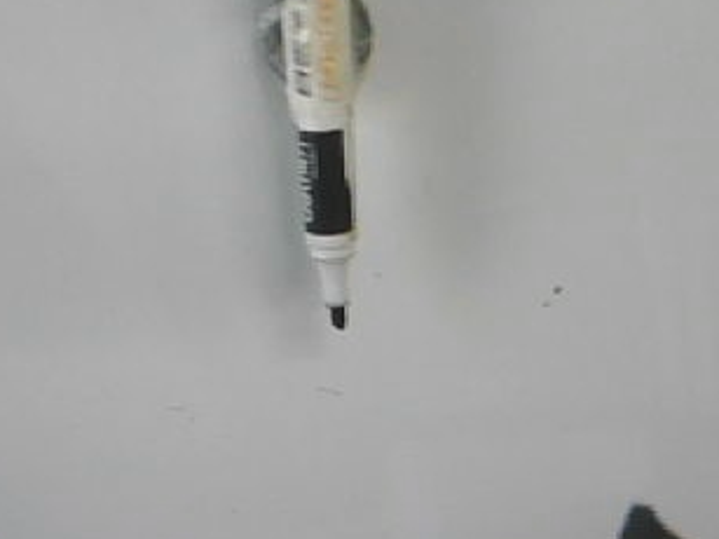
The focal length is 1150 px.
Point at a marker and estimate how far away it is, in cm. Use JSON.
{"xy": [324, 113], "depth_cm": 30.2}
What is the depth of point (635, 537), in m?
0.114
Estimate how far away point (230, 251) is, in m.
0.343
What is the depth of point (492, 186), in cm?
33.7
